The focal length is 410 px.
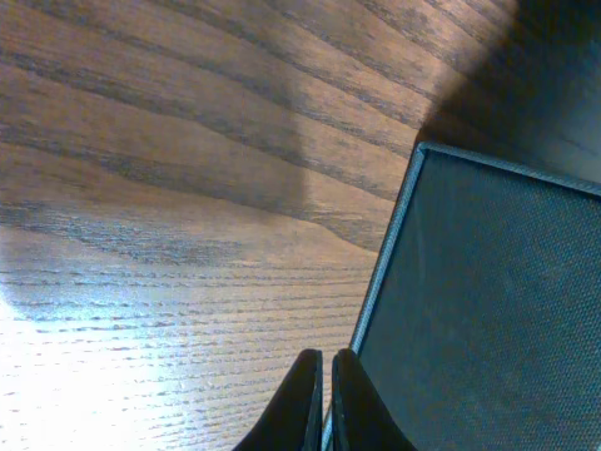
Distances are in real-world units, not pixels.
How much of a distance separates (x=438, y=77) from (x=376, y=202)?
0.045 m

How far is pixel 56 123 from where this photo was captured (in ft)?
0.282

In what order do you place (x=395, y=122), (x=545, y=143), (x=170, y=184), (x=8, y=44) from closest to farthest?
(x=8, y=44), (x=170, y=184), (x=395, y=122), (x=545, y=143)

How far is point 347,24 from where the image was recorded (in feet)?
0.353

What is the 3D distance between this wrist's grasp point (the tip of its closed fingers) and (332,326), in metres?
0.052

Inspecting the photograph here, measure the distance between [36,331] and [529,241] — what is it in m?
0.130

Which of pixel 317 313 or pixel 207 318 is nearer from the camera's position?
pixel 207 318

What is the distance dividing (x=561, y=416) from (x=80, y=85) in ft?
0.461

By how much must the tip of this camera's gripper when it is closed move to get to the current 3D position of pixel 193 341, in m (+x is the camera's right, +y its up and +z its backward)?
(-0.036, 0.000, -0.026)

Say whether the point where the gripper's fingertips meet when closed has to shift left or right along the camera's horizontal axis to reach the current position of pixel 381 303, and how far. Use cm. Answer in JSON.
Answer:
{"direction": "right", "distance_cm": 2.5}

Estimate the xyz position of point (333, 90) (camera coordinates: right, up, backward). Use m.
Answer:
(0.009, 0.037, -0.113)

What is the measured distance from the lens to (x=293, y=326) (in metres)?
0.138

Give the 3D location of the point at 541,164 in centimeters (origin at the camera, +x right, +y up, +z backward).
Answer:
(10.7, 2.7, -17.4)

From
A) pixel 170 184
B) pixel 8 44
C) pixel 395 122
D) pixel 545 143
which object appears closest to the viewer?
pixel 8 44

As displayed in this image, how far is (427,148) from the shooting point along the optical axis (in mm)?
136

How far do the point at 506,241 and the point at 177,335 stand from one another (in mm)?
100

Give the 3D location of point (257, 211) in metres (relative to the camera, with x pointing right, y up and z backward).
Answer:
(-0.012, 0.004, -0.115)

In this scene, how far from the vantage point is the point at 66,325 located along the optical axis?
10.2 cm

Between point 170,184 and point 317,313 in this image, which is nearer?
point 170,184

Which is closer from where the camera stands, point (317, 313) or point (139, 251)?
point (139, 251)

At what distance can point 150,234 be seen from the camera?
0.341 ft

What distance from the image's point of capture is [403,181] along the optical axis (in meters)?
0.138

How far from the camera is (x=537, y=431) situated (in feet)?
0.348

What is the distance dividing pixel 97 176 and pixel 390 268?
3.90 inches

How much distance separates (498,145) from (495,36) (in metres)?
0.041

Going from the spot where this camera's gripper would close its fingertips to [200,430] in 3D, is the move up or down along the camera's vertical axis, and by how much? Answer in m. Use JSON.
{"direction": "down", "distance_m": 0.034}

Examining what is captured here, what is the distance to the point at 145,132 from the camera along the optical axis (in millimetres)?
95
